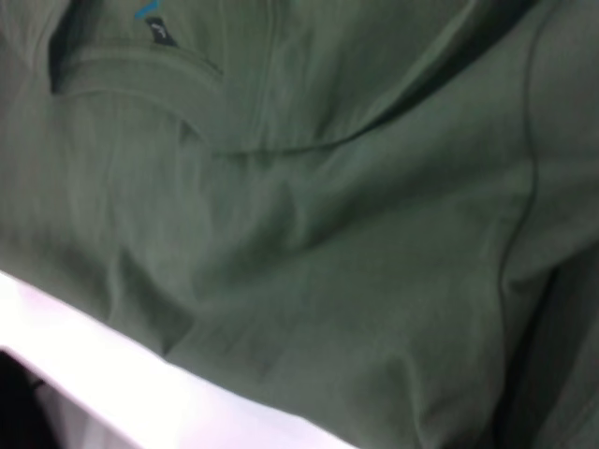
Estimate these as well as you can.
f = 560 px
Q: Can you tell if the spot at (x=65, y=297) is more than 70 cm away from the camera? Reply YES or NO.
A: NO.
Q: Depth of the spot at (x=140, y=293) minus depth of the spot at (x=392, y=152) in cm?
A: 10.2 cm.
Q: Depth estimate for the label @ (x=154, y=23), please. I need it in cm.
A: 30.4 cm.
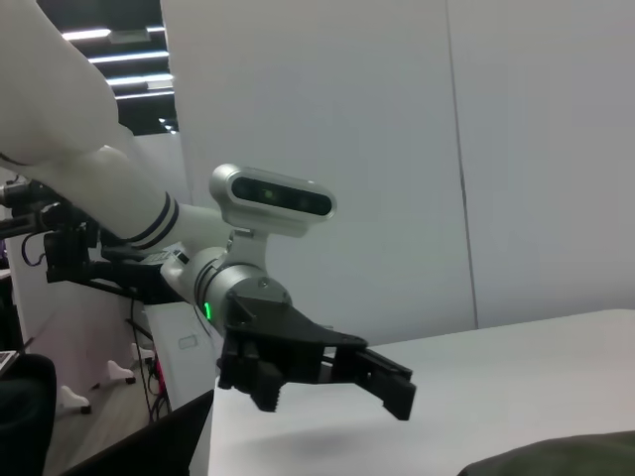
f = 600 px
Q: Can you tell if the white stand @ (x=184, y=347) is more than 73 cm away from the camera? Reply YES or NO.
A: YES.
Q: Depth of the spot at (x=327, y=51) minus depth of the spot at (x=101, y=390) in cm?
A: -251.2 cm.
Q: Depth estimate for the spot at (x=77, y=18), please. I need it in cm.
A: 468.3 cm.
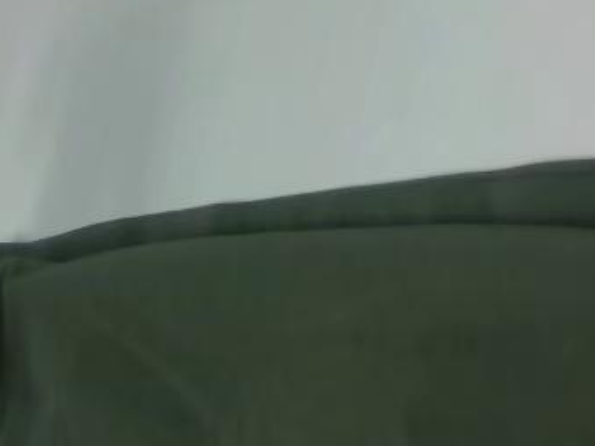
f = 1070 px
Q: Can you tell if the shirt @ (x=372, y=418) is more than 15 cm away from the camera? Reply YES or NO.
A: YES.
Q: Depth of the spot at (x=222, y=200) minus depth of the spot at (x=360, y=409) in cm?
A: 9.4 cm.
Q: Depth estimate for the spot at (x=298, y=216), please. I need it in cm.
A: 39.1 cm.
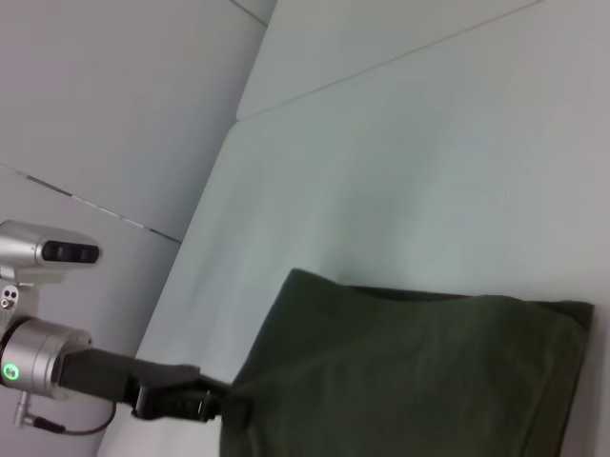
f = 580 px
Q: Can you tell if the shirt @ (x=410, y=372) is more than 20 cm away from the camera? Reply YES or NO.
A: YES.
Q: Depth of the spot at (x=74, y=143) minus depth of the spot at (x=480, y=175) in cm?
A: 44.0 cm.
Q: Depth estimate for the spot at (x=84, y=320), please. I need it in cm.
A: 86.1 cm.
